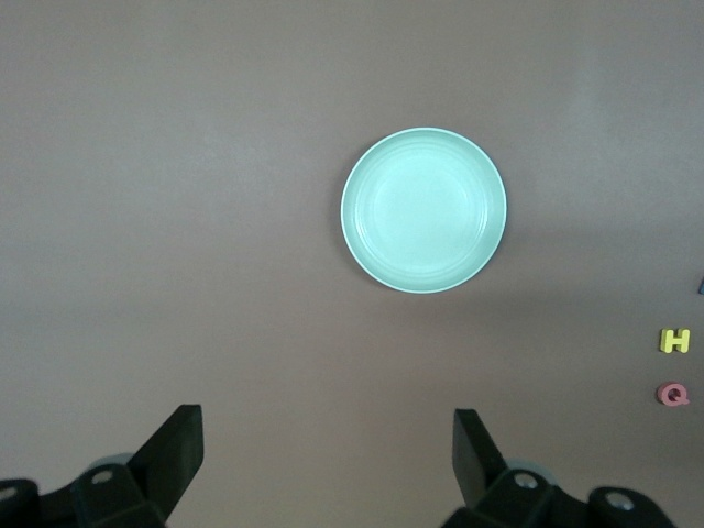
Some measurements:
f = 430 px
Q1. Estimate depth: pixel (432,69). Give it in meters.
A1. Roughly 0.51 m.

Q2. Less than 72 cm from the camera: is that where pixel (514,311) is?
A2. yes

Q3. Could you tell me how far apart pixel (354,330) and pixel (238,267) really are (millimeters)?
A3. Somewhere around 174 mm.

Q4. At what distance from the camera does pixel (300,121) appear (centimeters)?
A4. 53 cm or so.

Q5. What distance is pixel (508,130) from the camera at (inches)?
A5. The camera is 21 in from pixel (508,130).

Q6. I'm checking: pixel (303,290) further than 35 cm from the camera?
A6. yes

